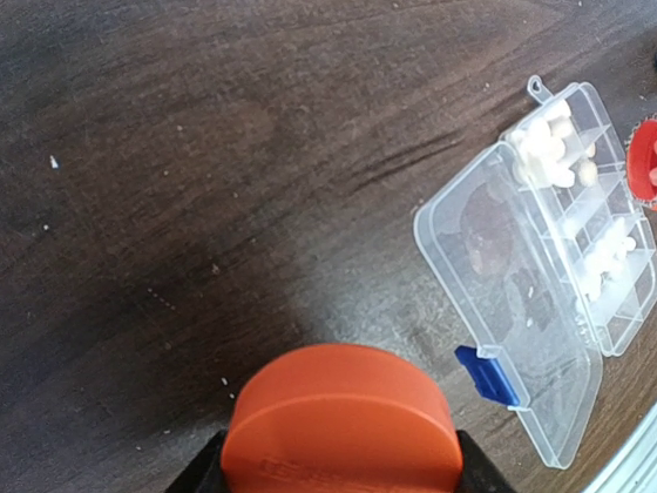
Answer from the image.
**Question:** How far is the orange cap at (344, 424) to the box at (514, 296)?
1. 12.0 cm
2. 6.0 cm
**Answer:** 1

**Question:** Which lies at the greater depth: point (286, 155) or the box at (514, 296)?
1. point (286, 155)
2. the box at (514, 296)
**Answer:** 2

**Question:** Which one is farther, camera-wise: point (598, 204) or the orange cap at (344, 424)?
1. the orange cap at (344, 424)
2. point (598, 204)
**Answer:** 2

**Question:** Between point (211, 484) and point (543, 126), what's closest to the camera?
1. point (543, 126)
2. point (211, 484)
**Answer:** 2

**Question:** What's the camera depth reading for point (346, 76)?
1. 13.6 cm
2. 29.5 cm
3. 63.9 cm
4. 138.5 cm
**Answer:** 1

